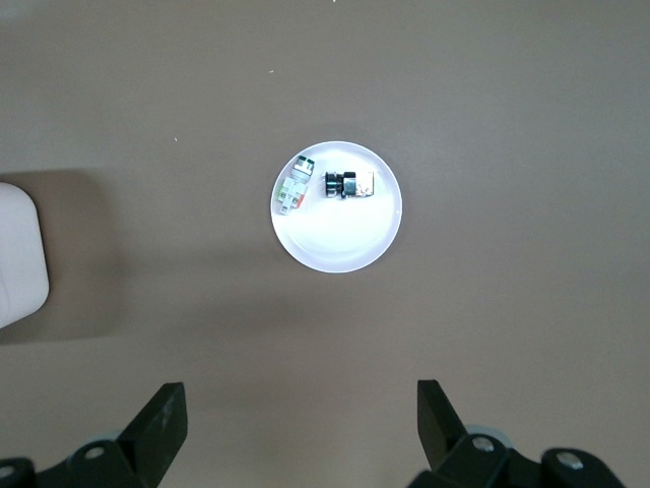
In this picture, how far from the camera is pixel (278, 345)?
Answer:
Depth: 24 in.
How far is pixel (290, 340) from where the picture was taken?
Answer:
Approximately 24 in.
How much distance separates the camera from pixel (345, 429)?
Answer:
Depth: 24 in.
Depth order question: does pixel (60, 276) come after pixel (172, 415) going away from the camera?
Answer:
yes
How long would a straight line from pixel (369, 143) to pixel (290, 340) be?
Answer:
Estimated: 12 in.
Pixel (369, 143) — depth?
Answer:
I'd estimate 22 in.
